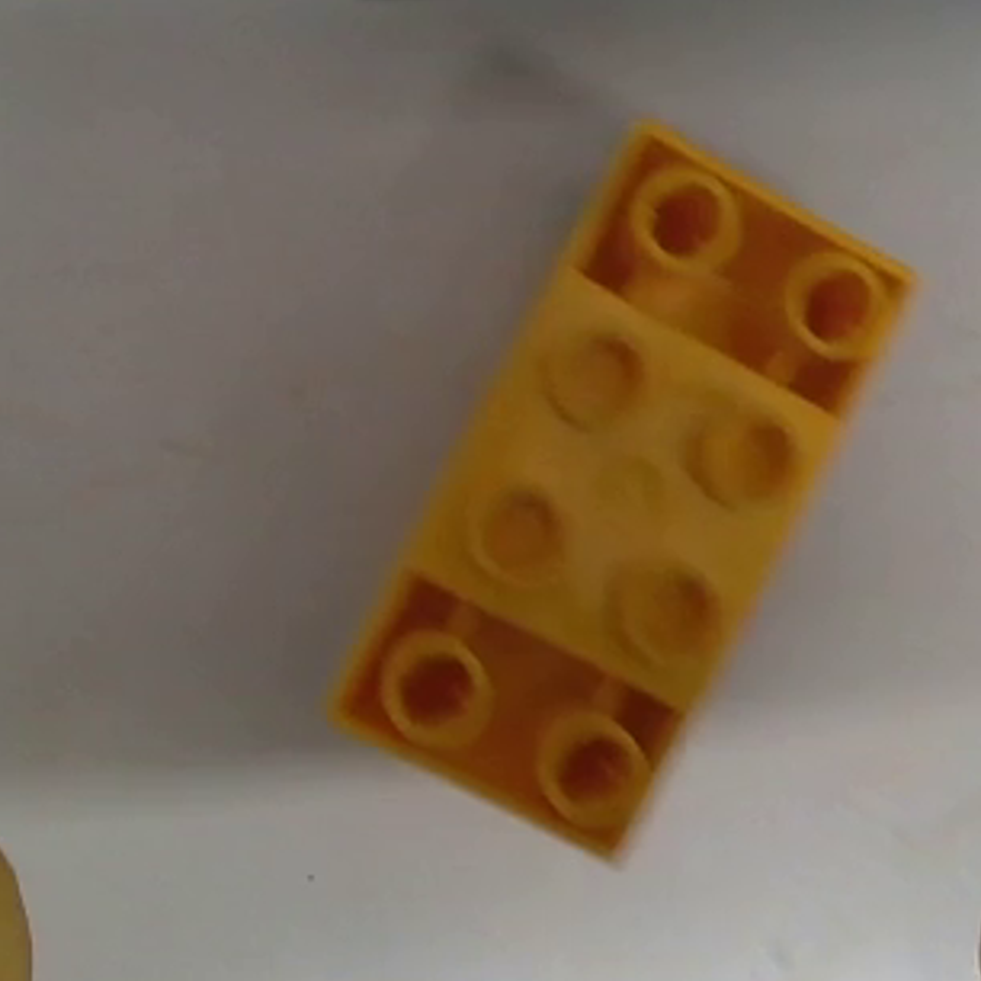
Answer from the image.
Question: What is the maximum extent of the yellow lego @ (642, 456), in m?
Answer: 0.062 metres.

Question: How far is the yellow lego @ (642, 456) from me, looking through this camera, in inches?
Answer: 4.6 inches.

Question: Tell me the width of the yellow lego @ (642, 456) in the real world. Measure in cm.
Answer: 3.1 centimetres.

